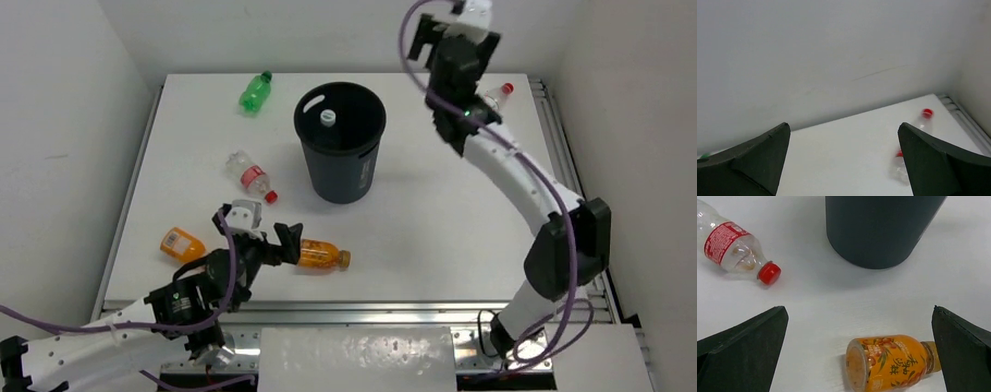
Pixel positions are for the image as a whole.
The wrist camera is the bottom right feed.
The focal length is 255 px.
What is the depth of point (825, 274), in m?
0.39
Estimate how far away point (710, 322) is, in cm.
32.1
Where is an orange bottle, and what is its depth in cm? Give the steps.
Pixel: (890, 362)
Edge pixels: (890, 336), (894, 388)
Span in the image = √((894 − 890)² + (388 − 336)²) = 52 px
Physical span ≈ 5.8 cm
Distance from the camera = focal length × physical span / span in the image = 255 × 5.8 / 52 = 28.4 cm
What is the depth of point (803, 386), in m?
0.30
